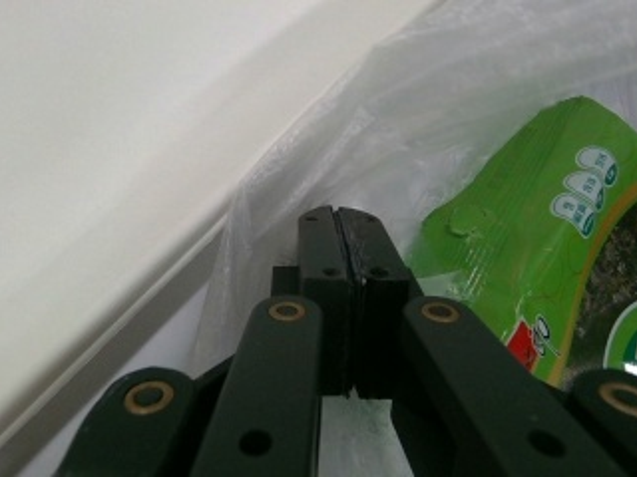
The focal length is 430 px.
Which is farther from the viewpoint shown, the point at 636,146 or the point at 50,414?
the point at 636,146

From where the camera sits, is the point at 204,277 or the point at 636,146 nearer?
the point at 204,277

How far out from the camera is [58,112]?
3.91 inches

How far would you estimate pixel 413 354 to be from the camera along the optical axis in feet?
0.218

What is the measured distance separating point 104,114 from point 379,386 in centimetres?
8.9

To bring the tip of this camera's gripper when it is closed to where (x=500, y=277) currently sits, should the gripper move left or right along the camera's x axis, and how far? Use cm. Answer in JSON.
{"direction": "right", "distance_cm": 3.9}

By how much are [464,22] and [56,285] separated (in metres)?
0.141

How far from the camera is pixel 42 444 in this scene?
83mm

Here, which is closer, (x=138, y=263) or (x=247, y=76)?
(x=138, y=263)

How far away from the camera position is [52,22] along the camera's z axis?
10.4 centimetres

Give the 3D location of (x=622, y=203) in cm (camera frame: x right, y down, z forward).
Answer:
(8.1, -0.9, 11.9)

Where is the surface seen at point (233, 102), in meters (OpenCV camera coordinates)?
(-0.023, -0.037, 0.115)

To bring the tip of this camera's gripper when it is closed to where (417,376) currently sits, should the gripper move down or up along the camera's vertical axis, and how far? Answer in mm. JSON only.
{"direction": "down", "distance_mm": 20}

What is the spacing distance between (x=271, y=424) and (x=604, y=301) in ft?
0.323

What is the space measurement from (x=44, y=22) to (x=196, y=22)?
0.038 metres

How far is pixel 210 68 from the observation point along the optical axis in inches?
4.54

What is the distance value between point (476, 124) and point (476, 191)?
0.90 inches

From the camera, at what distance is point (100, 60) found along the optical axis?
10.6 cm

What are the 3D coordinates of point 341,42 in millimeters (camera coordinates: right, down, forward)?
(7, -58, 128)

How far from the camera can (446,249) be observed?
103 mm

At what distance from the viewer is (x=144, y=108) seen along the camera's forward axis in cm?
10.7

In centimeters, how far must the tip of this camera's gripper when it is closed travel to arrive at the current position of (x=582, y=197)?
6.5

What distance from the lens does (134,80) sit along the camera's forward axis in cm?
10.7

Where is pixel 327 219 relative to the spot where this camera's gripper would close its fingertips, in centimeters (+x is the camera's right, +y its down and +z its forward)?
(-0.1, -0.6, -1.8)

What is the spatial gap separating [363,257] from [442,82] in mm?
69
